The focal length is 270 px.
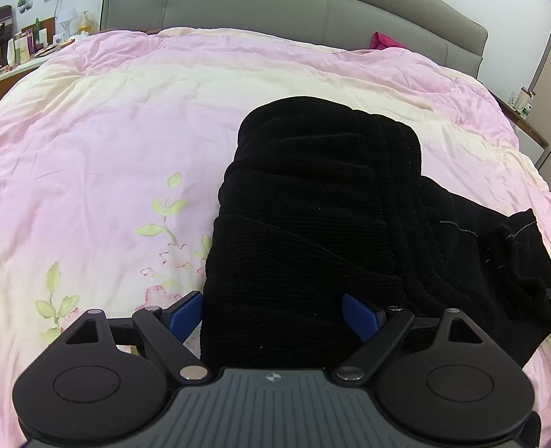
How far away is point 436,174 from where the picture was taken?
36.3 centimetres

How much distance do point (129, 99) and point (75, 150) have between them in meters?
0.138

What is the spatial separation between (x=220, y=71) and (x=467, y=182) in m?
0.498

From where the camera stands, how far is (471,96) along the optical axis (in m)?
0.670

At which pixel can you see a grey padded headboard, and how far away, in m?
[396, 25], 0.785 m

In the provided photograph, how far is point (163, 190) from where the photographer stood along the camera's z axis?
23.6 cm

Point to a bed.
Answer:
[93,143]

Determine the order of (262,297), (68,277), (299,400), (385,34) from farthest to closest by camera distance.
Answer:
(385,34) > (68,277) > (262,297) > (299,400)

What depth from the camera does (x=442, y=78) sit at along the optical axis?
0.647 metres

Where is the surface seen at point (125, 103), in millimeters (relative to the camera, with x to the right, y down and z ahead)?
(-225, -183, 324)

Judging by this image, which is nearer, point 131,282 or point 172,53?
point 131,282

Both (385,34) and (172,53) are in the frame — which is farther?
(385,34)

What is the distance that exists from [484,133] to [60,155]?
1.019 meters

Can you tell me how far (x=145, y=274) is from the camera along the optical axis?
0.590 ft

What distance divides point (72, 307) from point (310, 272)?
0.568 ft

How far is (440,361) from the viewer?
0.055 metres

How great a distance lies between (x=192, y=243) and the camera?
207 mm

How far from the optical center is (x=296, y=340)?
0.403ft

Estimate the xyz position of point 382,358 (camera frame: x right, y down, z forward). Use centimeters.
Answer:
(3.0, 3.8, 6.4)
